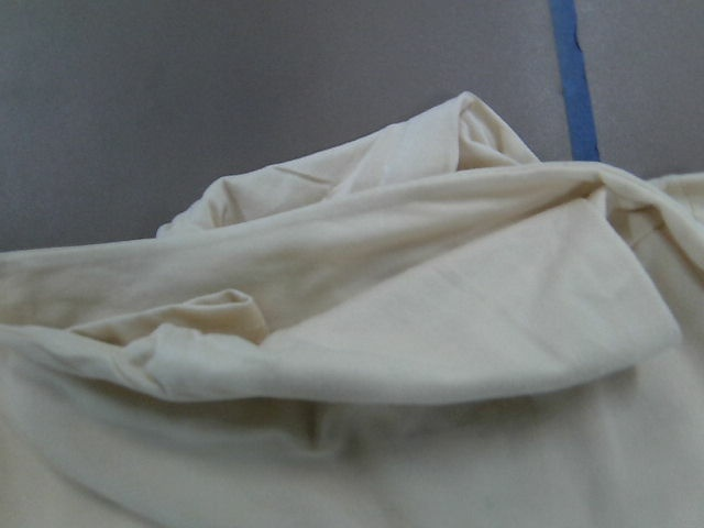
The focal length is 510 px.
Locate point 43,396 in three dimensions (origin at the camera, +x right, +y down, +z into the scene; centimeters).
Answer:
(-11.6, 5.0, 19.1)

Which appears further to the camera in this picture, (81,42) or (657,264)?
(81,42)

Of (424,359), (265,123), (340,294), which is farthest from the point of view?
(265,123)

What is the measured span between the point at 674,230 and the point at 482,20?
0.367ft

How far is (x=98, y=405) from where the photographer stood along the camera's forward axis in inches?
7.39

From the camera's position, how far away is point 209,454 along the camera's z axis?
188 mm

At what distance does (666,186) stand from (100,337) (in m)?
0.210

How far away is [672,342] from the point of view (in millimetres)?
157

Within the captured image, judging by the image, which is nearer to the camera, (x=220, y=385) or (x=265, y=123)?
(x=220, y=385)

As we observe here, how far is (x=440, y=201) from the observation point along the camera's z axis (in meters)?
0.176

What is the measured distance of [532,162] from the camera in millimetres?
188

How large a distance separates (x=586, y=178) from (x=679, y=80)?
6.6 centimetres

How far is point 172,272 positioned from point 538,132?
148mm

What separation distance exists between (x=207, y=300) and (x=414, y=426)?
8.7cm

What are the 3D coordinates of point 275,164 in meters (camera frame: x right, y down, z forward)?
(-0.032, -0.040, 0.207)

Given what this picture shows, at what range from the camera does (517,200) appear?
17.6cm

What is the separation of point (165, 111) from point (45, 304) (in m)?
0.092

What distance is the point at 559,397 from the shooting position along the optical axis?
177mm

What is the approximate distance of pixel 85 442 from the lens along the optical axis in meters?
0.192

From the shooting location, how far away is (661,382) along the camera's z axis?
174 millimetres

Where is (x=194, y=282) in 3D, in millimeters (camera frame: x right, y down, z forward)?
(-57, 7, 183)

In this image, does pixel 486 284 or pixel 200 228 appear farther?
pixel 200 228

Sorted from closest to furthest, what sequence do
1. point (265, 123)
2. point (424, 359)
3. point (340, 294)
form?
point (424, 359), point (340, 294), point (265, 123)
